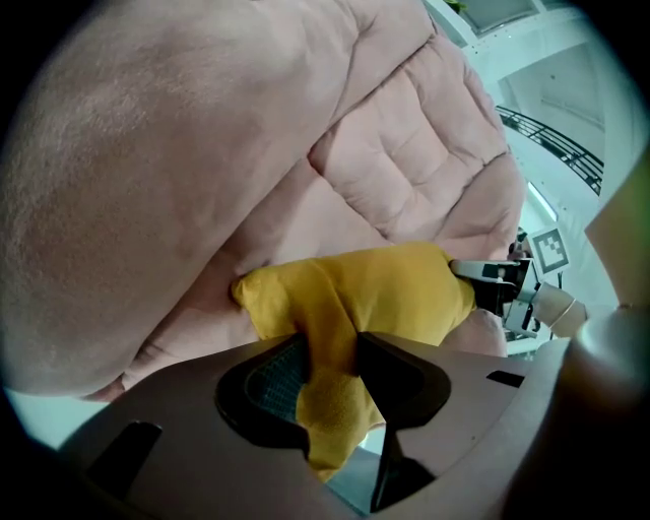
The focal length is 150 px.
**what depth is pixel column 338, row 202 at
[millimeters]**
267

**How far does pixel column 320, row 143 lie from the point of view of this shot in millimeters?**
219

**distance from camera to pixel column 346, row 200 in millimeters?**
294

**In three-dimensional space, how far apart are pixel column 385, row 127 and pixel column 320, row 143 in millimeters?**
137

